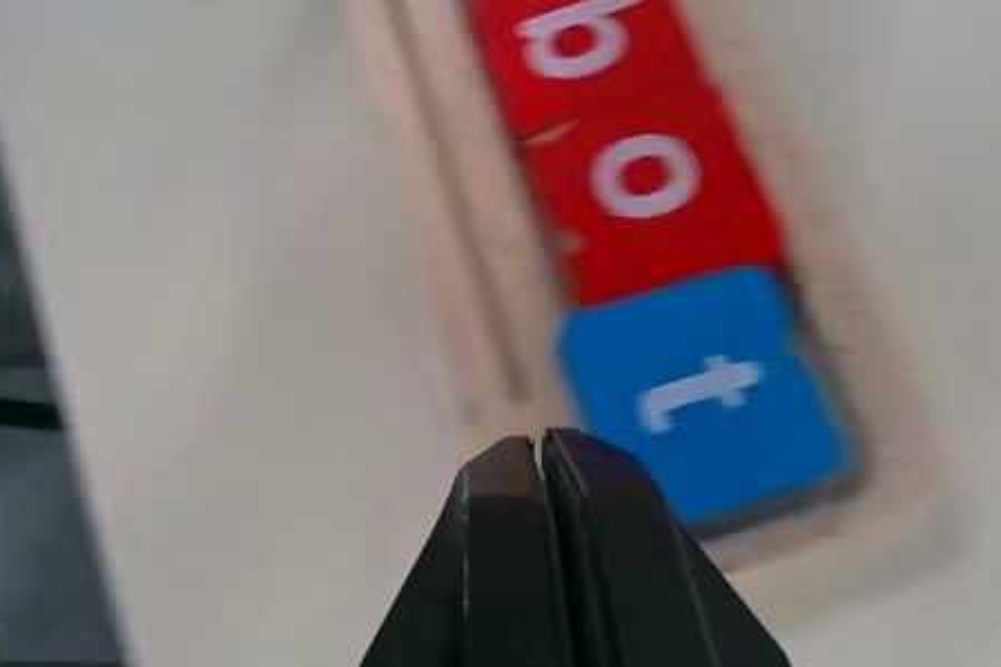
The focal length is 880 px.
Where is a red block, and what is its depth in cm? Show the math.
Position in the image: (580, 32)
Edges: (487, 63), (673, 1)
Span in pixels = √((673 − 487)² + (63 − 1)²) = 196 px
True span ≈ 3.1 cm
Distance = focal length × true span ÷ span in pixels = 880 × 3.1 ÷ 196 = 13.9 cm
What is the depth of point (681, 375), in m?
0.121
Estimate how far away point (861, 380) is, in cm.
12.7
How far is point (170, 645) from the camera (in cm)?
14.3
